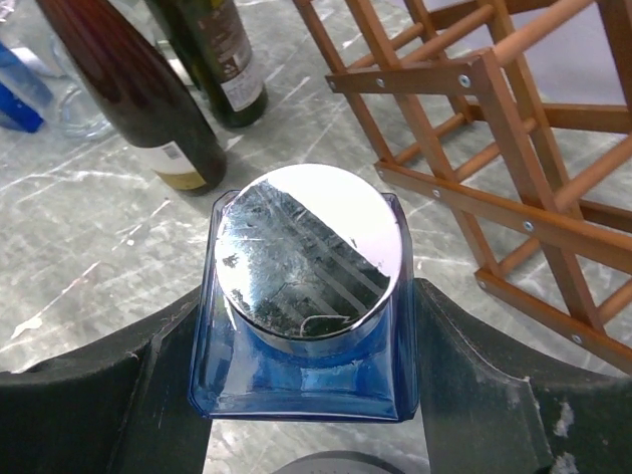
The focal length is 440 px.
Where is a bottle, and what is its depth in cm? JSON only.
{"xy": [138, 91], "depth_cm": 34.8}
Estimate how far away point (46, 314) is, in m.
0.46
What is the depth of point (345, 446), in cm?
38.1
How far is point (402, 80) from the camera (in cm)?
30.3
